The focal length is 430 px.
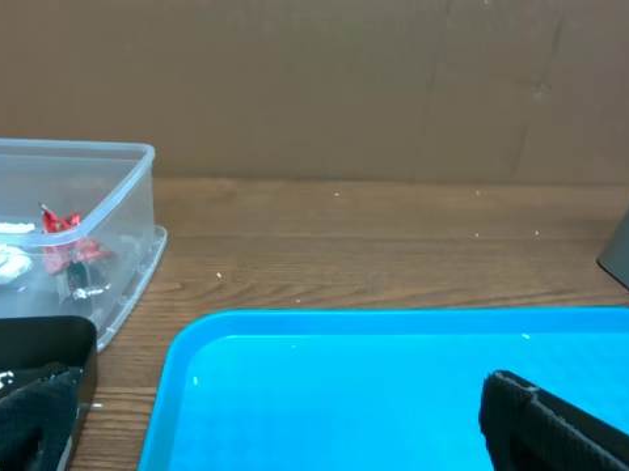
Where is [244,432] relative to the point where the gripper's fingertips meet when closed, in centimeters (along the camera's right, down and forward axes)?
(-3.5, 8.9, 16.7)

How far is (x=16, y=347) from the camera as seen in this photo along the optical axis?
10.92 inches

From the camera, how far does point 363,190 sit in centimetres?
59.9

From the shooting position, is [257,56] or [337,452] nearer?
[337,452]

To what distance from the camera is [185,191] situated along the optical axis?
1.849 ft

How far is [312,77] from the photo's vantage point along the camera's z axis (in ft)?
1.809

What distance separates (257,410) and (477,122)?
49.1cm

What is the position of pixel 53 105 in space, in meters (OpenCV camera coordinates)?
(-0.353, -0.177, 0.545)

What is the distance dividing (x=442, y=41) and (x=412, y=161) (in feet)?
0.520

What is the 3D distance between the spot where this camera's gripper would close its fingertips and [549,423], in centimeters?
5.3

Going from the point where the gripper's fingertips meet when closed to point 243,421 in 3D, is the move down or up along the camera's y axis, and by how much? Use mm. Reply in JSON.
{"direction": "down", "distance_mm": 85}

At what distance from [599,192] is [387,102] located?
0.337 meters

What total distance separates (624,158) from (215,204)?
1.908ft

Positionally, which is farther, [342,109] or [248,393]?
[342,109]

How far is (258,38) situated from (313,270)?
0.995 ft

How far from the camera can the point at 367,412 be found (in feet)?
0.927

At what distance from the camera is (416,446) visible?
0.264 meters

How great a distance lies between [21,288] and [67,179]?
0.574 ft

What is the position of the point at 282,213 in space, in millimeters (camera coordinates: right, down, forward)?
(-40, -27, 523)

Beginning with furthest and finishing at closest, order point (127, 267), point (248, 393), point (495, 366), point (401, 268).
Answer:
1. point (401, 268)
2. point (127, 267)
3. point (495, 366)
4. point (248, 393)

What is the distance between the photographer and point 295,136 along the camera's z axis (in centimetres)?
59.0

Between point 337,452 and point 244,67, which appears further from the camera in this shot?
point 244,67

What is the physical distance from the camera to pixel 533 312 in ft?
1.203

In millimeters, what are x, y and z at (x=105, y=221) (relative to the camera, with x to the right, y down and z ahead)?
(-146, -10, 286)

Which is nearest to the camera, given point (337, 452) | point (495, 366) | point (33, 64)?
point (337, 452)

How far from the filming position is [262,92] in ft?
1.824

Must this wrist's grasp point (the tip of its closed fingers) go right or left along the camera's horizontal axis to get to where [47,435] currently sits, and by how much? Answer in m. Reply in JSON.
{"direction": "left", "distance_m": 0.045}
